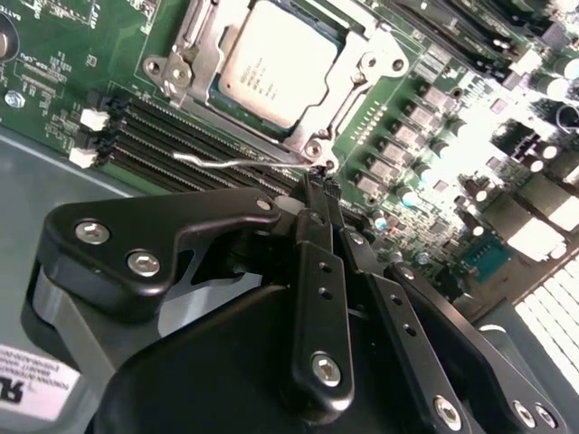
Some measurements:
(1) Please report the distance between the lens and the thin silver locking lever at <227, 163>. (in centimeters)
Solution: 18.2
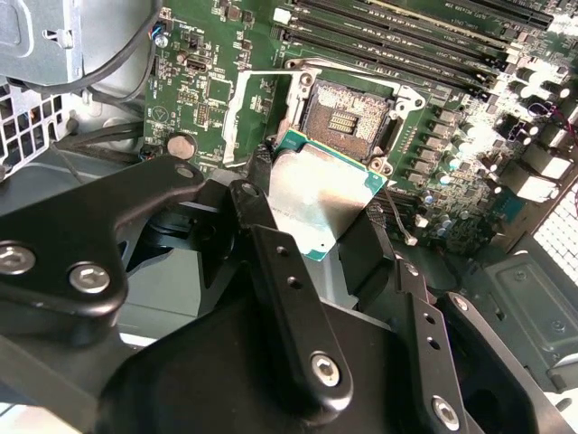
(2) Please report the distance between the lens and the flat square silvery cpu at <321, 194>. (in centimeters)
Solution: 14.6
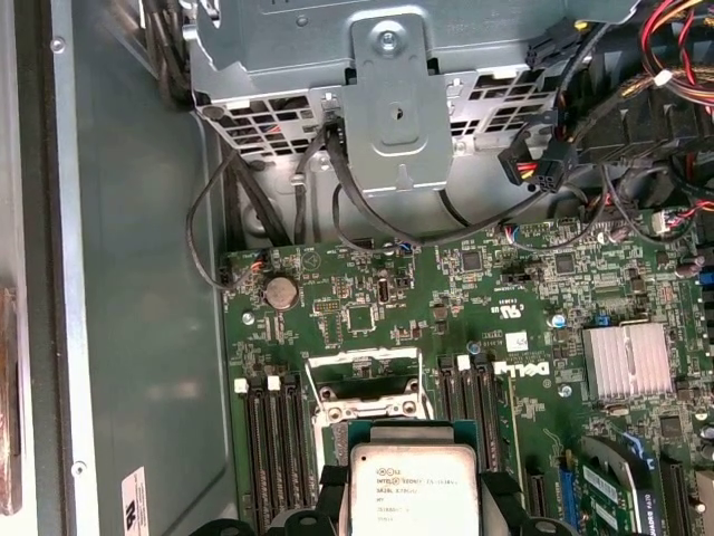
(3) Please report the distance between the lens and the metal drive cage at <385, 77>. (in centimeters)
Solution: 20.6
